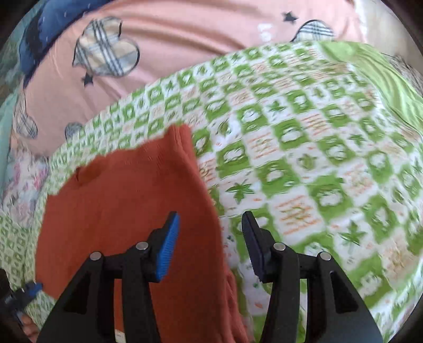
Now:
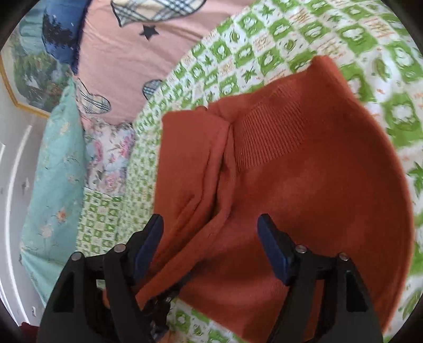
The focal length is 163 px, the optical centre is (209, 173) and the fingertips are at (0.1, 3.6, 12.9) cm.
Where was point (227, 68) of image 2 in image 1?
[128, 128]
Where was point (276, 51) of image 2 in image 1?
[162, 119]
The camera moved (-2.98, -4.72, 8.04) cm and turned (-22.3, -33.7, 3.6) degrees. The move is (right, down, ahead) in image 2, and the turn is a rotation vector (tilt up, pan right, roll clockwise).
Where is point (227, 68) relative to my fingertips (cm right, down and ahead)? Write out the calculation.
Same point in image 1: (128, 128)
Lens distortion: too large to triangulate
Depth ≈ 24.1 cm
Right of the camera ≈ 3.1 cm
Down from the camera ≈ -18.5 cm
From the fingertips = (right, down, depth) - fingertips = (3.1, -18.5, 24.1) - (0.1, 3.6, 12.9) = (3.0, -22.1, 11.2) cm
Between the fingers? no
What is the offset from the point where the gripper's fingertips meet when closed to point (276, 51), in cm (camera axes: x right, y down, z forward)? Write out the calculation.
Same point in image 1: (162, 119)
Lens distortion: too large to triangulate
Depth ≈ 16.2 cm
Right of the camera ≈ 9.3 cm
Down from the camera ≈ -16.9 cm
From the fingertips = (right, down, depth) - fingertips = (9.3, -16.9, 16.2) - (0.1, 3.6, 12.9) = (9.2, -20.5, 3.3) cm
Between the fingers? no
